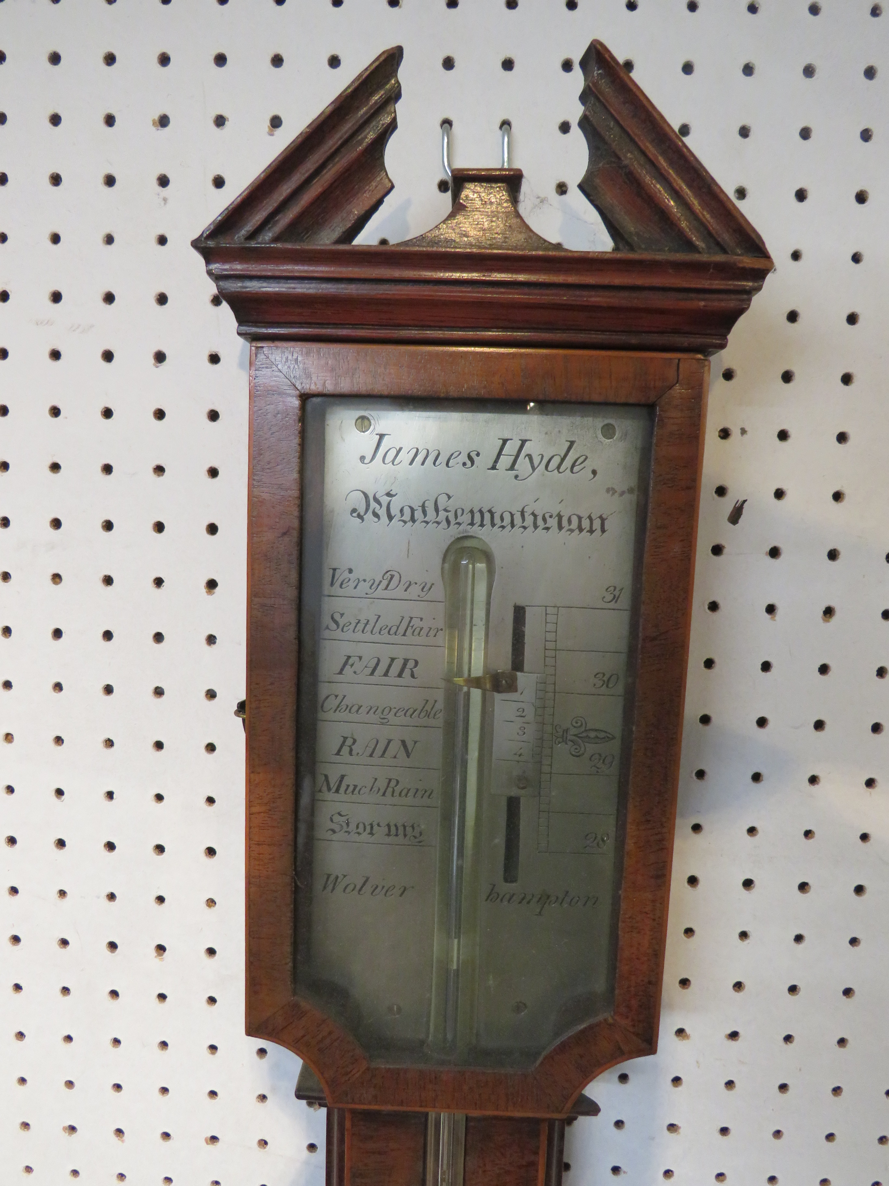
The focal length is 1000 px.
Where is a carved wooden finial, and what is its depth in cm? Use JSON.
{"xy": [484, 216], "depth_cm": 29.8}
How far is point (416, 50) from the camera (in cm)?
37.9
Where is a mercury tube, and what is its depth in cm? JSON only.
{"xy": [461, 796], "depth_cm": 32.1}
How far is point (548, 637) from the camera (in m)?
0.316
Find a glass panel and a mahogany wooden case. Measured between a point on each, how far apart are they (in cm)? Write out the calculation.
Glass panel: at (462, 720), depth ≈ 31.9 cm
Mahogany wooden case: at (477, 349), depth ≈ 29.9 cm
Gap in the image plane ≈ 11.4 cm
Depth gap = 31.9 - 29.9 = 2.0 cm
Distance = sqrt(gap in the image plane^2 + depth gap^2) = sqrt(11.4^2 + 2.0^2) = 11.6 cm
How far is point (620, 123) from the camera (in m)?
0.296
